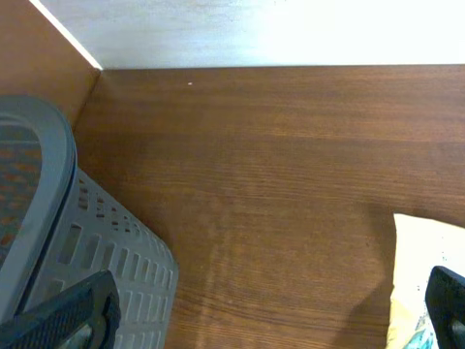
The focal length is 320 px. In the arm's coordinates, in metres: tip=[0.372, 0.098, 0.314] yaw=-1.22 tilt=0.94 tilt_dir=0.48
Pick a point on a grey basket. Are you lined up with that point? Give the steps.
Grey basket: at (51, 233)
Where the gripper would land, going straight down: (317, 323)
Gap right in the picture ~ -0.129 m
Gap up in the picture ~ 0.034 m
Picture right, in the arm's axes = (cos(yaw), sin(yaw)) = (cos(-1.22), sin(-1.22)) = (0.344, -0.939)
Picture up, in the arm's axes = (-sin(yaw), cos(yaw)) = (0.939, 0.344)
Move = gap right * picture right + gap up * picture up = -0.129 * (0.344, -0.939) + 0.034 * (0.939, 0.344) = (-0.012, 0.133) m
Target = tip + move = (0.372, 0.098) + (-0.012, 0.133) = (0.360, 0.231) m
Distance to move = sqrt((-0.012)**2 + 0.133**2) = 0.134 m
Lined up (within 0.02 m)? 0.134 >= 0.02, so no
